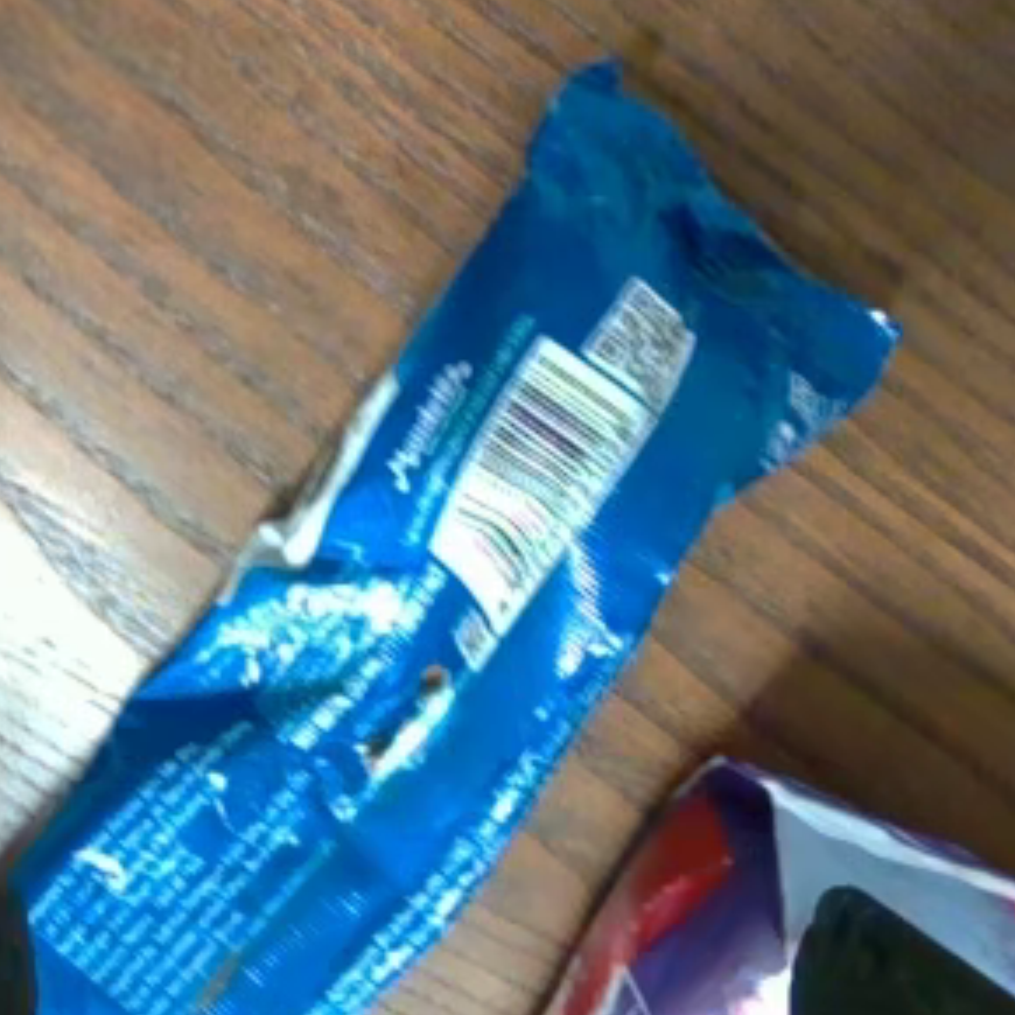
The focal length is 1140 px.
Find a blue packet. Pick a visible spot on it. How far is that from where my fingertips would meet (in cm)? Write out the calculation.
Where the fingertips would meet: pixel (397, 950), depth ≈ 9.5 cm
Blue packet: pixel (264, 855), depth ≈ 16.5 cm
Ahead = object depth - fingertip depth = 16.5 - 9.5 = 7.0 cm
Right of the fingertips ≈ -2.0 cm
Down from the fingertips ≈ 1.1 cm
Total distance = √(ahead² + right² + down²) = √(7.0² + (-2.0)² + 1.1²) = 7.4 cm
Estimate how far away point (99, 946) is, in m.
0.164
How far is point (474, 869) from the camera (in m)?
0.165
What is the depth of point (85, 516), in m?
0.175
